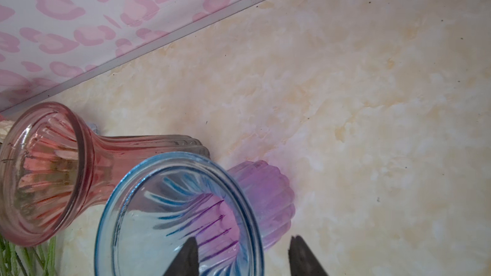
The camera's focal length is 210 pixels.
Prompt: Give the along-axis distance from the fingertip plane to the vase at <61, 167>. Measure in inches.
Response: Estimated 3.7 in.

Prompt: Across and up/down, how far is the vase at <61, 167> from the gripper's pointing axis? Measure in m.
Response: Move the gripper 0.162 m left and 0.028 m down.

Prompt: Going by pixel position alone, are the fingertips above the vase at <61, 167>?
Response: No.

